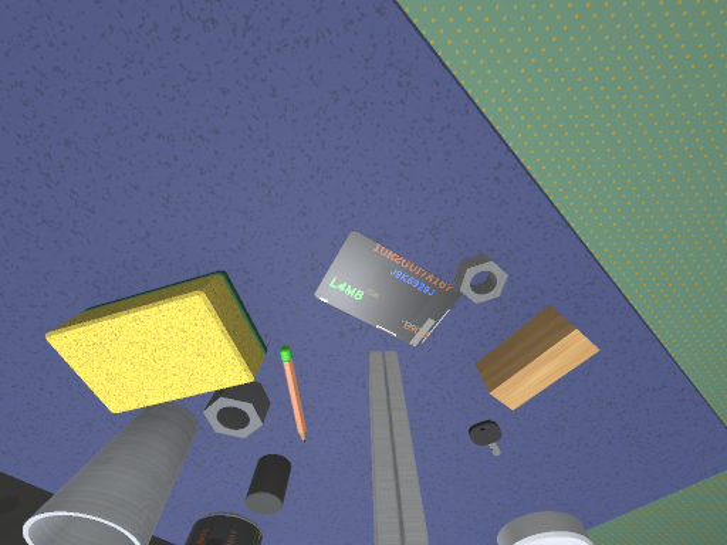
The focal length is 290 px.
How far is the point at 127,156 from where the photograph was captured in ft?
0.539

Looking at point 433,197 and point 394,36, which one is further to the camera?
point 433,197

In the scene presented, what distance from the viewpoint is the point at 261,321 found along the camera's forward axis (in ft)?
0.684

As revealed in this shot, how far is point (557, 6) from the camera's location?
61.6 centimetres

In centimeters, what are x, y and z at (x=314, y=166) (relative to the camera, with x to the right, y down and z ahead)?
(-2.8, -6.0, 16.6)

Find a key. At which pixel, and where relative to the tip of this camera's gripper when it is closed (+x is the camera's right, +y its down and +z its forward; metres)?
(486, 435), offset (0.096, 0.098, 0.120)

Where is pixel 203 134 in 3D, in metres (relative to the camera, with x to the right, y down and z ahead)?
(-0.087, -0.075, 0.159)

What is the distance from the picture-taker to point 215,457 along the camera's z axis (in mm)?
269

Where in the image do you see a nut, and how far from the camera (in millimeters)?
(486,285), 190 millimeters

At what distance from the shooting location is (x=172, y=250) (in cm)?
18.7

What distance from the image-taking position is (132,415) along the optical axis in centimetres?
24.7

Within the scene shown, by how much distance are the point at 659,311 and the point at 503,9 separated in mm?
970

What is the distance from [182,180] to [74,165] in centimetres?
6.0

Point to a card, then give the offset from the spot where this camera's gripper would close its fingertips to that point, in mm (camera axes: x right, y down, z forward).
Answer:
(386, 290), offset (7, -28, 67)

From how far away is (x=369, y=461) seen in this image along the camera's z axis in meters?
0.270

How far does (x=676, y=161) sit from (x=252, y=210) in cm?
105.0

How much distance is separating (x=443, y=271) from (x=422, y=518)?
0.141 meters

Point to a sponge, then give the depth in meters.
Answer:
(164, 344), 0.178 meters

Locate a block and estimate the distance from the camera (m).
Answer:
(534, 358), 0.186 m

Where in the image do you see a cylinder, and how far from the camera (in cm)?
(269, 484), 24.3 cm

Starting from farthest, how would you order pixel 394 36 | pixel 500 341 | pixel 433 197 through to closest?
1. pixel 500 341
2. pixel 433 197
3. pixel 394 36

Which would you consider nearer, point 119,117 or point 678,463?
point 119,117

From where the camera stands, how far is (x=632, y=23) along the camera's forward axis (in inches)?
24.69
